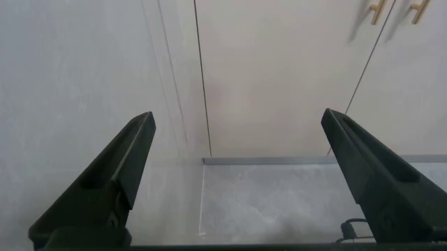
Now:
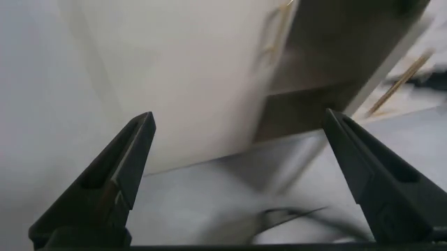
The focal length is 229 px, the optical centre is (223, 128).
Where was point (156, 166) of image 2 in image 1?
[222, 156]
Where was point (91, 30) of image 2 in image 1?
out of view
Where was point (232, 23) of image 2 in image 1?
out of view
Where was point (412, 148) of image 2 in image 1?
out of view
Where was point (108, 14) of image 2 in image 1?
out of view
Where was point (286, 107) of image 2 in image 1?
hidden
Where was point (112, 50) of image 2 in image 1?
out of view
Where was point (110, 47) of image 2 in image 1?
out of view
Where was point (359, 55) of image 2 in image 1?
out of view
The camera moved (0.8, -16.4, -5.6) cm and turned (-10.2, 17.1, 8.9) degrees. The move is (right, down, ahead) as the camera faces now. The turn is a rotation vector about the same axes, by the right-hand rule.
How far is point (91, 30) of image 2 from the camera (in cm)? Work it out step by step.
Same point in image 1: out of view, so can't triangulate
Depth by eye ≈ 36.2 cm
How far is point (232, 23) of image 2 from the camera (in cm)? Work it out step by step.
Same point in image 1: out of view, so can't triangulate
Depth by eye ≈ 43.9 cm
